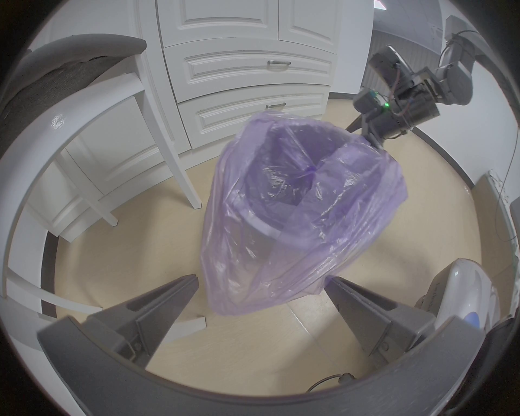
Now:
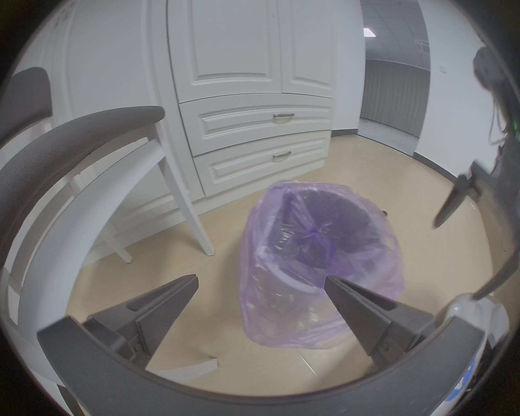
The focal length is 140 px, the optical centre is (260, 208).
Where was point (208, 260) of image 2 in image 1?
[195, 214]
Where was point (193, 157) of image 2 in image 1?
[178, 104]
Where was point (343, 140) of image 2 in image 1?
[341, 104]
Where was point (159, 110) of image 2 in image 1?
[140, 41]
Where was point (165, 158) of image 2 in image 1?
[144, 93]
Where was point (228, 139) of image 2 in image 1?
[216, 85]
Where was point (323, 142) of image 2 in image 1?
[321, 97]
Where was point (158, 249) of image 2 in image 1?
[143, 207]
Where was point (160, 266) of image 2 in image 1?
[146, 225]
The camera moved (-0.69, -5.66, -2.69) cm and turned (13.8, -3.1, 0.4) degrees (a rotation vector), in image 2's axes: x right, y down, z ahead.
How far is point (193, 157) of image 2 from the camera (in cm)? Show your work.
In image 1: (178, 104)
Lens distortion: too large to triangulate
Estimated depth ≈ 45.4 cm
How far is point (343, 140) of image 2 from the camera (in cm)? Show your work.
In image 1: (341, 104)
Lens distortion: too large to triangulate
Estimated depth ≈ 150.8 cm
